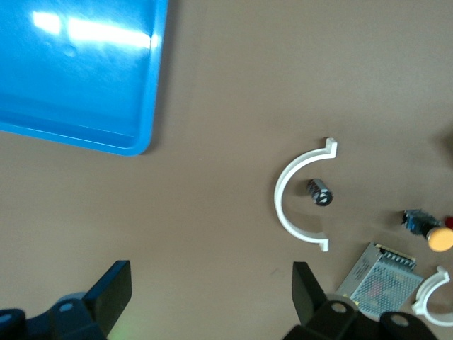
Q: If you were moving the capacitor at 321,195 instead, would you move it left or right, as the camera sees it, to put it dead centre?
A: left
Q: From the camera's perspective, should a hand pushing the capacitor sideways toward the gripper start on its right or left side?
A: right
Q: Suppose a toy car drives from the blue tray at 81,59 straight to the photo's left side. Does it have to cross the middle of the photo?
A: no
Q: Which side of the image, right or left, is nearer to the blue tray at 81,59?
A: left
